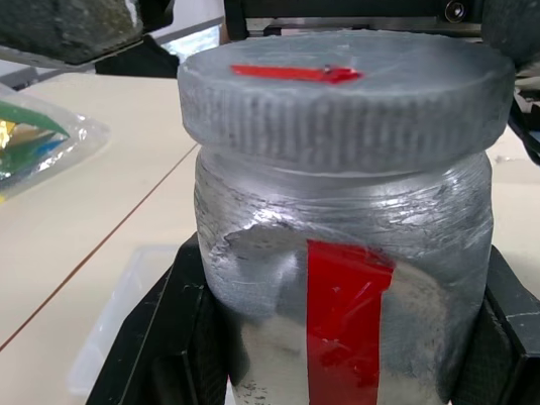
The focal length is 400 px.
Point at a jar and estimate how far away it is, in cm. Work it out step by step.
Pixel: (345, 312)
Edges: (199, 237), (490, 237)
Apparent span = 490 − 199 = 291 px
Physical span ≈ 4.6 cm
Distance = focal length × physical span ÷ apparent span = 400 × 4.6 ÷ 291 = 6.3 cm
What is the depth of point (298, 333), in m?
0.06
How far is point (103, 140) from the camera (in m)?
0.45
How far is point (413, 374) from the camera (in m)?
0.06
